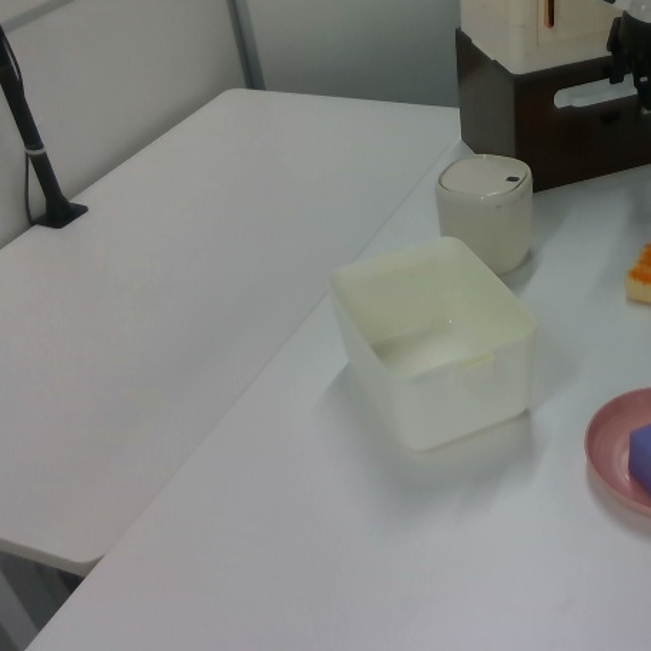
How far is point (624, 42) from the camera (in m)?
1.22
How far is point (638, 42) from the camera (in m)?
1.20
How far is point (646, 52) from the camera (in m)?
1.21
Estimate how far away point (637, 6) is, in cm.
115.9
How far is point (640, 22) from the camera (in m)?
1.19
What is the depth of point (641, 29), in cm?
118.7
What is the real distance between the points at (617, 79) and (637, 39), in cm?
15.1
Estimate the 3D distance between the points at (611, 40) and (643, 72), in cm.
9.9
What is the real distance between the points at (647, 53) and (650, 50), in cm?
0.6
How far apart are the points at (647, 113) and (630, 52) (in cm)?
9.2
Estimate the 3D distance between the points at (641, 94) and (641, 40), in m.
0.09
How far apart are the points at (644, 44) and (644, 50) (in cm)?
1.0
